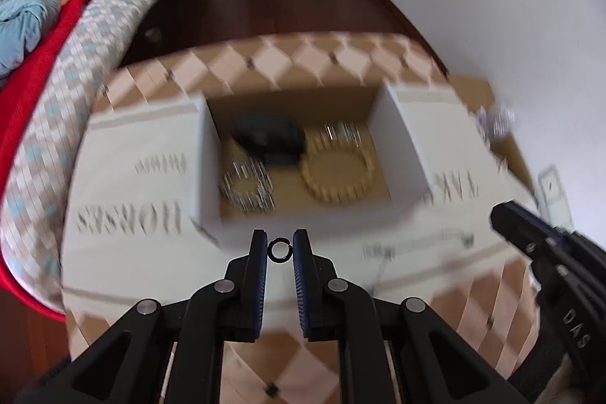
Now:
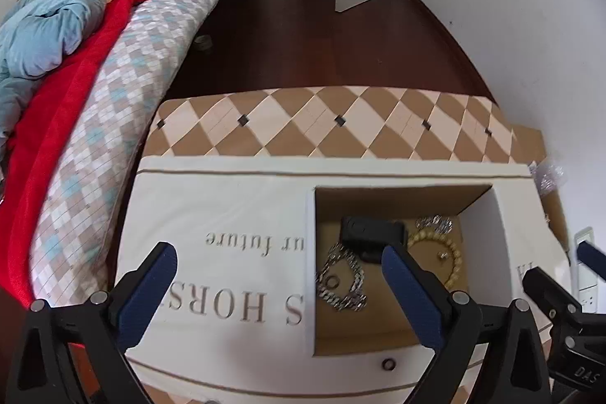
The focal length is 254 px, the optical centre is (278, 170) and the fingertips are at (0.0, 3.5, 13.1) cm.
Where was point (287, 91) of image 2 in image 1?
[206, 47]
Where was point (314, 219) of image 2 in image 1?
[208, 123]
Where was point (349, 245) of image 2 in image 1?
[252, 153]
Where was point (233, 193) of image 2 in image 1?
[157, 128]
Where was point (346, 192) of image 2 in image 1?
[236, 99]
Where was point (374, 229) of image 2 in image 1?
[259, 122]
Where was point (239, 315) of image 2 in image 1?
[161, 228]
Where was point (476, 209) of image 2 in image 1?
[378, 112]
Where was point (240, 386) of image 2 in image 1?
[163, 298]
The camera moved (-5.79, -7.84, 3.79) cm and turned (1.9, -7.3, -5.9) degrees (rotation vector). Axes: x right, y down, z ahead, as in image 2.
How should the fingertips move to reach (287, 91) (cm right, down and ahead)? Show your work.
Same point in image 1: (206, 47)
Lens distortion: too large to triangulate
Depth by eye ≈ 33.4 cm
Right of the camera ≈ 1.3 cm
Down from the camera ≈ -10.7 cm
From the fingertips = (right, down, depth) − fingertips = (1.3, -10.7, 33.4) − (0.0, 3.5, 13.1) = (1.3, -14.2, 20.3) cm
Between the fingers? no
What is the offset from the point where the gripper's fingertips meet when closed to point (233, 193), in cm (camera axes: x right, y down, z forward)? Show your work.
Same point in image 1: (157, 128)
Lens distortion: too large to triangulate
Depth by eye ≈ 26.5 cm
Right of the camera = (x − centre x) × depth ÷ focal length = (233 − 278) × 26.5 ÷ 254 = -4.7 cm
Down from the camera = (y − centre y) × depth ÷ focal length = (193 − 170) × 26.5 ÷ 254 = 2.4 cm
From the fingertips = (right, down, depth) − fingertips = (-4.7, 2.4, 26.5) − (0.0, 3.5, 13.1) = (-4.7, -1.1, 13.4) cm
Between the fingers? no
